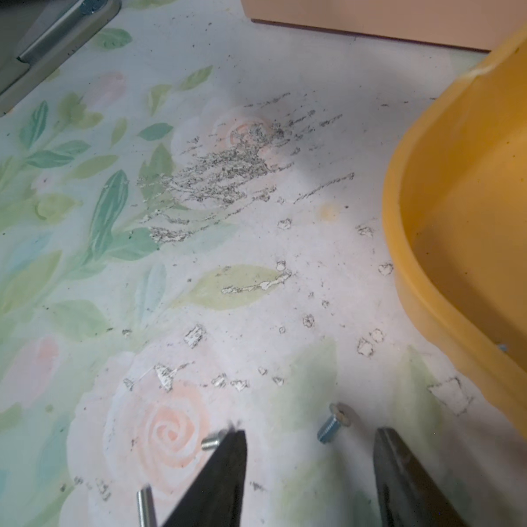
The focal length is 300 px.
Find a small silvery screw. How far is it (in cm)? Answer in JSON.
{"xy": [337, 420], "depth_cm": 13.5}
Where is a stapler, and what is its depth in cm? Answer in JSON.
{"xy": [18, 41], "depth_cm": 25.2}
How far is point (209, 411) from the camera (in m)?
0.147
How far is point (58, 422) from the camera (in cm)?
15.7
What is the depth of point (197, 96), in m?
0.227
